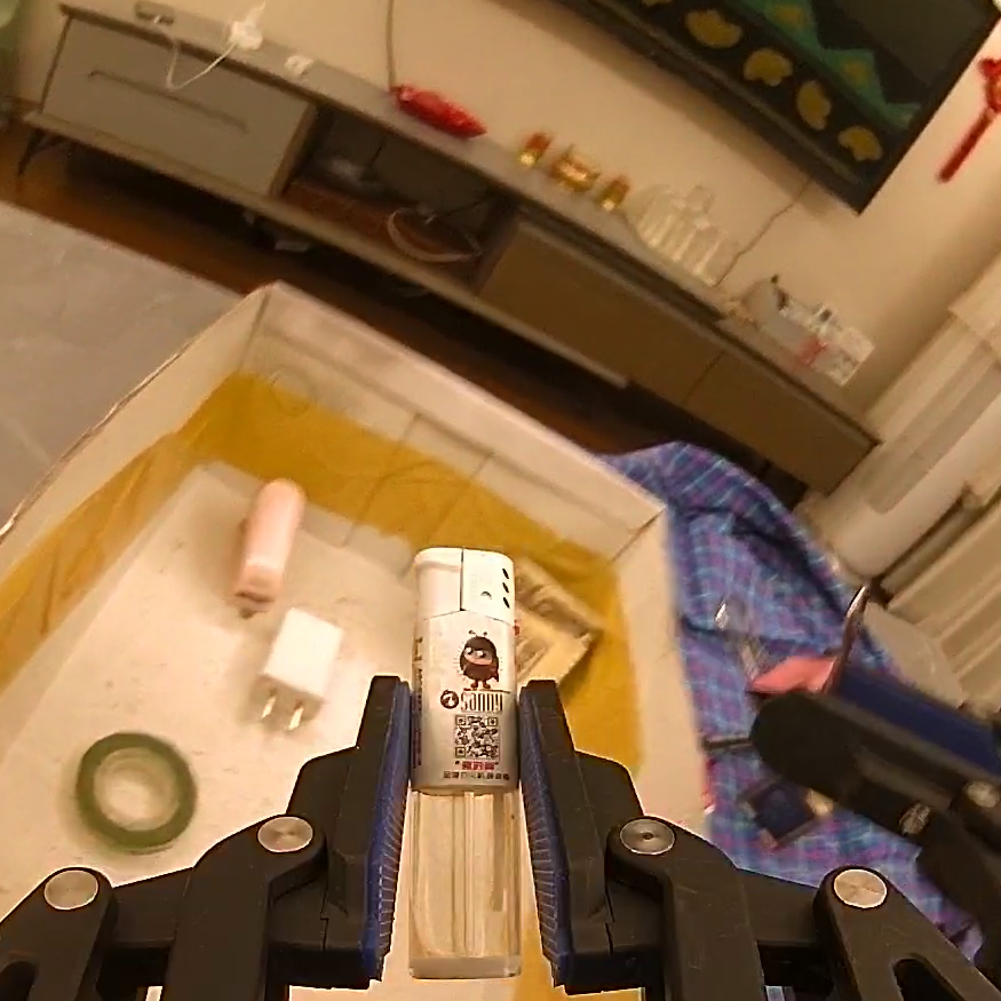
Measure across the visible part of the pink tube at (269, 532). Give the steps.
Real size: about 6.5 cm
Edges: (247, 611), (285, 480)
Apparent size = sqrt((285 - 247)^2 + (611 - 480)^2) = 136 px
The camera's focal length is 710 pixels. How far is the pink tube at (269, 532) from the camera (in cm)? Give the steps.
Depth = focal length * real size / apparent size = 710 * 6.5 / 136 = 33.9 cm
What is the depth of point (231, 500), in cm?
36.8
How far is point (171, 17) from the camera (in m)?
1.221
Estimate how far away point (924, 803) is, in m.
0.096
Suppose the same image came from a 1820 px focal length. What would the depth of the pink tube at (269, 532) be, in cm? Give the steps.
Depth = focal length * real size / apparent size = 1820 * 6.5 / 136 = 87.0 cm
